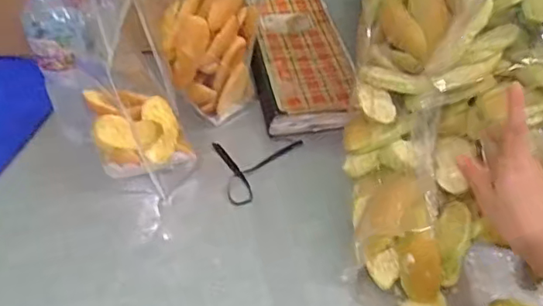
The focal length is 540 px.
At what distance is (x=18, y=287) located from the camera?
1.826ft

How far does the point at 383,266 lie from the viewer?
529mm

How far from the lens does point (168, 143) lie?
60.6 centimetres

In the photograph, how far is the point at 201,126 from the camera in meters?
0.707

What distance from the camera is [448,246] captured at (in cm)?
51.8

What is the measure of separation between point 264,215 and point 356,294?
0.138 metres

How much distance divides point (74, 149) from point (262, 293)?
0.973 feet

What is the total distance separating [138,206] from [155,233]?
0.044 metres

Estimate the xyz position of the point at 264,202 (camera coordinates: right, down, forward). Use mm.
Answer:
(-7, 56, 618)

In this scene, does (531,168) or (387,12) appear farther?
(387,12)

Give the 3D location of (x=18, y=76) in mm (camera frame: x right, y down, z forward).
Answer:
(-377, -115, 818)

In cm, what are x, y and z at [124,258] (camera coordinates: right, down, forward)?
(-15.3, 10.9, 58.1)

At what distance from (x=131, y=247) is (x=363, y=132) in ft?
0.905

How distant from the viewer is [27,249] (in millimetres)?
590

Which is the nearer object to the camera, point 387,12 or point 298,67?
point 387,12

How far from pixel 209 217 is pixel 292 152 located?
0.133m

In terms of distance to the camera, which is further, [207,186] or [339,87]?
[339,87]

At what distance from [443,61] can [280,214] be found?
242 millimetres

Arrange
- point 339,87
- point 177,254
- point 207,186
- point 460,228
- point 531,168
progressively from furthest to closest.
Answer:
1. point 339,87
2. point 207,186
3. point 177,254
4. point 460,228
5. point 531,168

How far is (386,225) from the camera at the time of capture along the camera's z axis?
1.746 ft

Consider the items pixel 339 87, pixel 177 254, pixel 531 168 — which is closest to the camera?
pixel 531 168

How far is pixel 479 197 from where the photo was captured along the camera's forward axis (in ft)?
1.593

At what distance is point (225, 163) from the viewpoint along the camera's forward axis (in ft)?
2.175
